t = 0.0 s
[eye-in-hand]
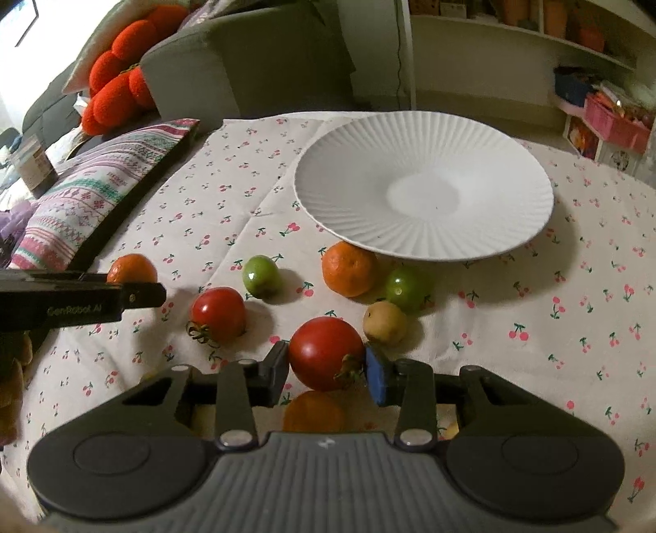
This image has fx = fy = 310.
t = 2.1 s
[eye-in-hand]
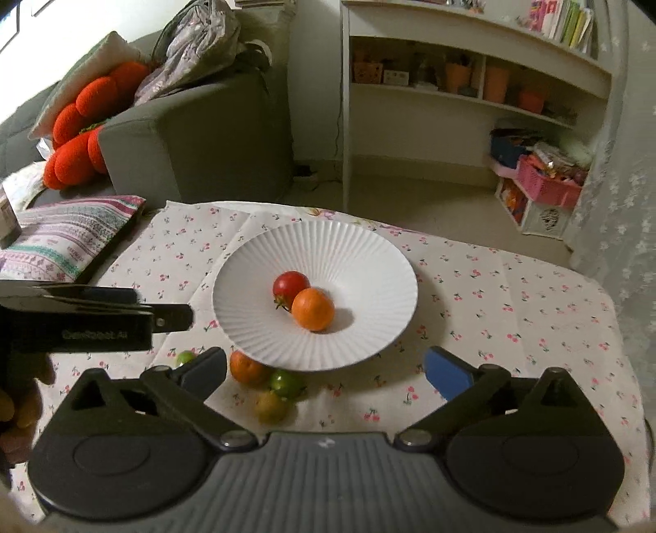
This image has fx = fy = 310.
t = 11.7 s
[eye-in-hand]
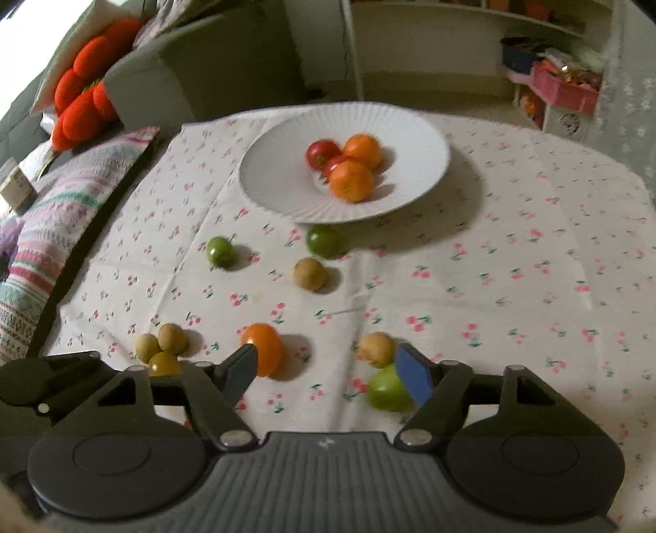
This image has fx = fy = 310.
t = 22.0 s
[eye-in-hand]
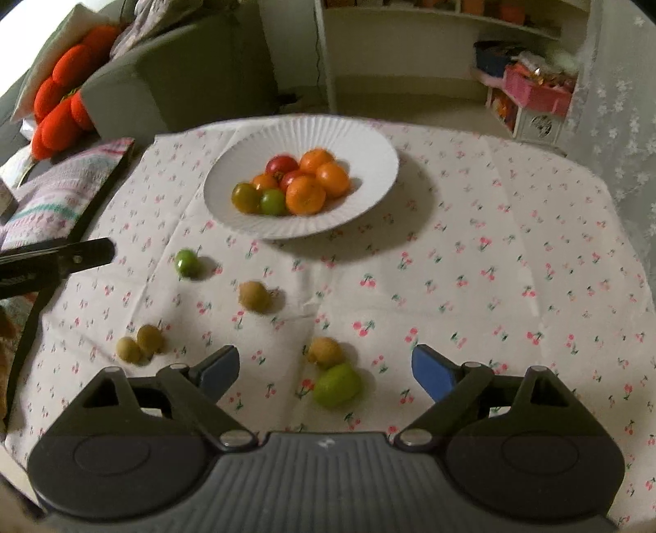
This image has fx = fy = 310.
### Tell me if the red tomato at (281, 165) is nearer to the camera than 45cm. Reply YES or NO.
YES

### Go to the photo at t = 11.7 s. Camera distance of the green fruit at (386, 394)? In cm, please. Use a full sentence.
The scene depth at the green fruit at (386, 394) is 17.6cm.

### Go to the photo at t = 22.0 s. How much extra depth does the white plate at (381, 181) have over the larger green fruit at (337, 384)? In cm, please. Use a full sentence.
The white plate at (381, 181) is farther from the camera than the larger green fruit at (337, 384) by 8.1cm.

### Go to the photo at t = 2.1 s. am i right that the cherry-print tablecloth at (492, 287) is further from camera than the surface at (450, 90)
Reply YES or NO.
NO

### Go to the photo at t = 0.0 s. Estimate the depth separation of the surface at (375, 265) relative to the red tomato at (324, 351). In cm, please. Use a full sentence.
Behind the red tomato at (324, 351), at a greater camera distance, sits the surface at (375, 265), by 6.5cm.

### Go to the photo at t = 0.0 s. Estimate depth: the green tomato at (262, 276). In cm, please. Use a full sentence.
The green tomato at (262, 276) is at a depth of 20.5cm.

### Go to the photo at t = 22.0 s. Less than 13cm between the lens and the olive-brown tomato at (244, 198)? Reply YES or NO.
NO

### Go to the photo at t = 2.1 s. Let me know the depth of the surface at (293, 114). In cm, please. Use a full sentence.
The distance from the camera to the surface at (293, 114) is 113.4cm.

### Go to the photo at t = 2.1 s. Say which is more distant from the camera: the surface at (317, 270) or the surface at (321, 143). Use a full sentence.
Between the surface at (317, 270) and the surface at (321, 143), the one lying at greater depth is the surface at (321, 143).

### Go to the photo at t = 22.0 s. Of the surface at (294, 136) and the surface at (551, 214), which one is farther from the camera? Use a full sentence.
Comparing how far the surface at (551, 214) and the surface at (294, 136) are from the camera, the farther is the surface at (294, 136).

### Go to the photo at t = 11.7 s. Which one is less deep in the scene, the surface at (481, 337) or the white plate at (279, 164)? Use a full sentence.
The nearer to the camera, of the surface at (481, 337) and the white plate at (279, 164), is the surface at (481, 337).

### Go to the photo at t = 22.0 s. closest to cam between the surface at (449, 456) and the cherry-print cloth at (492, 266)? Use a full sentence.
When the surface at (449, 456) and the cherry-print cloth at (492, 266) are compared by distance to the camera, the closer is the surface at (449, 456).

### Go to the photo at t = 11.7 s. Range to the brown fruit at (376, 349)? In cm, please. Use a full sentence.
The estimated depth of the brown fruit at (376, 349) from the camera is 19.5cm.

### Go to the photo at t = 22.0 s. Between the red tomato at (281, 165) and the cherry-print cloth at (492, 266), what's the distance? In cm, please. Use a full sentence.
The red tomato at (281, 165) and the cherry-print cloth at (492, 266) sit about 24.1cm from each other.

